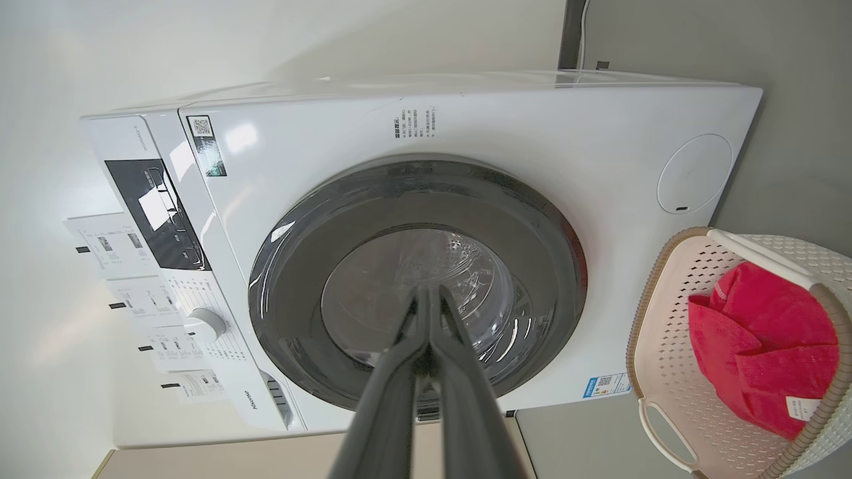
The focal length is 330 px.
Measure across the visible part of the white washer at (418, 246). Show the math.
Physical span: about 79.5 cm
Edge pixels: (161, 266), (703, 225)
Apparent span = sqrt((703 - 161)^2 + (266 - 225)^2) = 544 px
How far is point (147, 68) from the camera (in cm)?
70.5
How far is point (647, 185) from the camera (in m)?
0.434
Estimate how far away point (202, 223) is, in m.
0.421
